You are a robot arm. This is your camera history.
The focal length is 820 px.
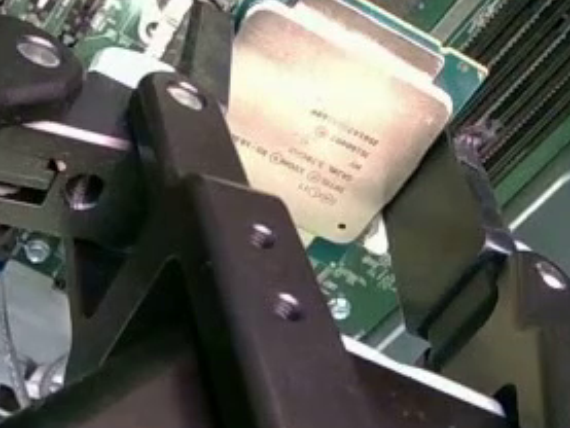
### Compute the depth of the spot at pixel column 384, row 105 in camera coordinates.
0.146 m

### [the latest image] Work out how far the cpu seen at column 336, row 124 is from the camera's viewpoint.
0.148 m

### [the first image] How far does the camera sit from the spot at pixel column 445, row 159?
0.147 m

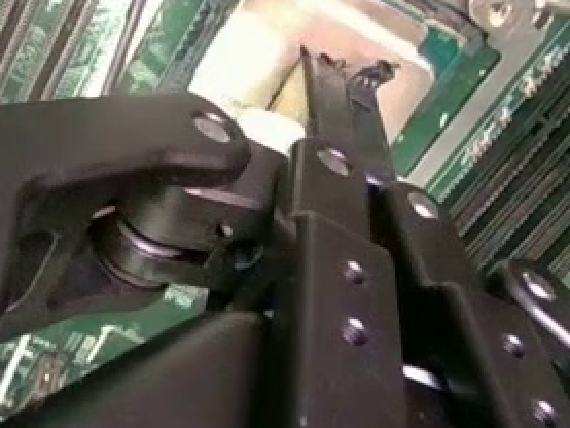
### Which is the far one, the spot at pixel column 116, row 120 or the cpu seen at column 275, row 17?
the cpu seen at column 275, row 17

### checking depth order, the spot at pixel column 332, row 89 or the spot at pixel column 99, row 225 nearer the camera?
the spot at pixel column 99, row 225

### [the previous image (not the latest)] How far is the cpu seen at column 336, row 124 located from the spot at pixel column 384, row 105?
0.009 m

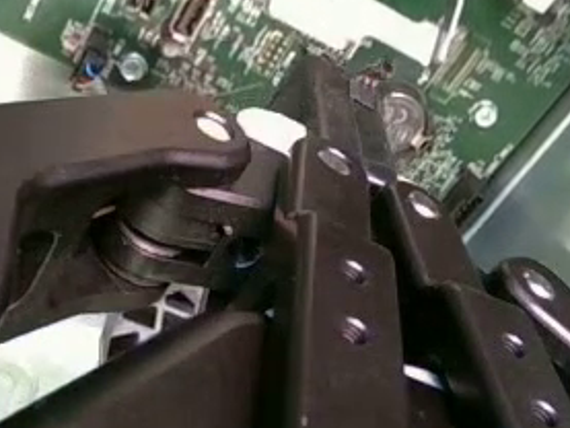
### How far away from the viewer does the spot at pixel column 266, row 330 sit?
0.089 m

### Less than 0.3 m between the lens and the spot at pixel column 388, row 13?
yes

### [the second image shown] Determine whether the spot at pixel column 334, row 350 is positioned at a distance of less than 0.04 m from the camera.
no

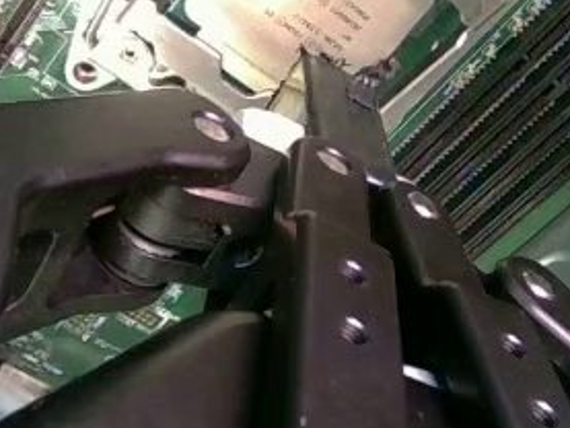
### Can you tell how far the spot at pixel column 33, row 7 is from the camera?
0.175 m

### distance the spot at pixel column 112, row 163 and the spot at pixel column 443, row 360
0.045 m

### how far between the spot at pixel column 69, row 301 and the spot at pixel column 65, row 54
0.097 m

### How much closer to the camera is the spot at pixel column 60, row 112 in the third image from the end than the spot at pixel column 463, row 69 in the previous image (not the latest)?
0.130 m

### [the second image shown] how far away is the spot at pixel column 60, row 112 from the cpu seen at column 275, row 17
0.065 m

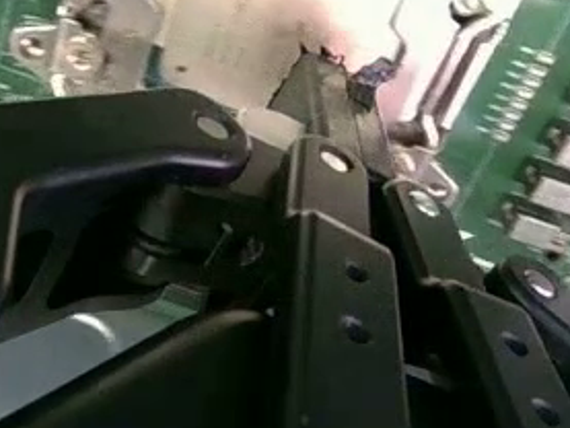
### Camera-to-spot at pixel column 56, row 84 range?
0.174 m

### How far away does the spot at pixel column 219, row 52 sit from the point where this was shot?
0.160 m

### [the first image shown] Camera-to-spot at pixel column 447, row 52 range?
0.143 m

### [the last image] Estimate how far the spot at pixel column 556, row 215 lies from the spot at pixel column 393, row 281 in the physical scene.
0.095 m

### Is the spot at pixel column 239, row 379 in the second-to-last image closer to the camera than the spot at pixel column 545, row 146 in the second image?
yes

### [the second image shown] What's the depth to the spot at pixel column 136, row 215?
0.107 m

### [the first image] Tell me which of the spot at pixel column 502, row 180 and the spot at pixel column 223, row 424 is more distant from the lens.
the spot at pixel column 502, row 180

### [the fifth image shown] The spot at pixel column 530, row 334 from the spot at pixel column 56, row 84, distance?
0.117 m

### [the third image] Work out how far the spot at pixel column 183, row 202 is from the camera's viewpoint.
0.107 m

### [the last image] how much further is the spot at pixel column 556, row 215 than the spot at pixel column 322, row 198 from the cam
0.070 m

